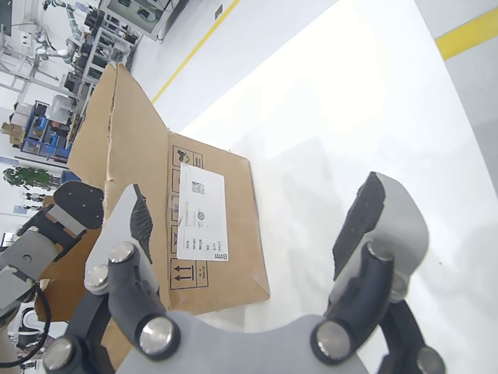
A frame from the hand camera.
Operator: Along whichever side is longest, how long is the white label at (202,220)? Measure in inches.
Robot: Approx. 5.1 in.
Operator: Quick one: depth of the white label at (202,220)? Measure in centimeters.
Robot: Approx. 31.6 cm.
